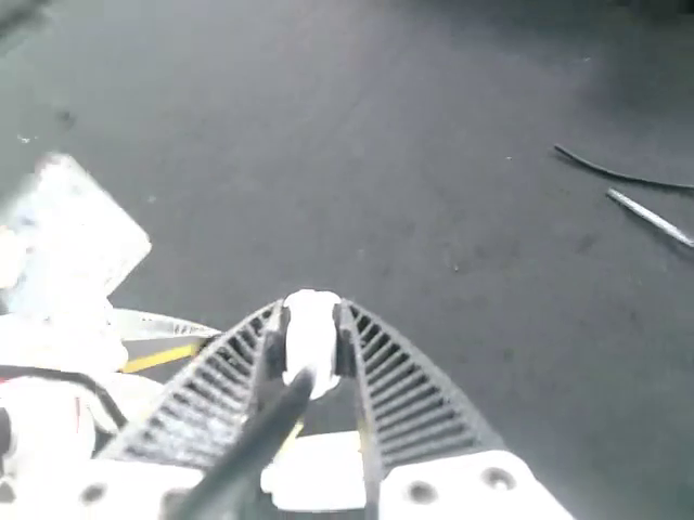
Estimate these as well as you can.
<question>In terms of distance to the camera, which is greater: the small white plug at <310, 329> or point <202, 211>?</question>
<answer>point <202, 211></answer>
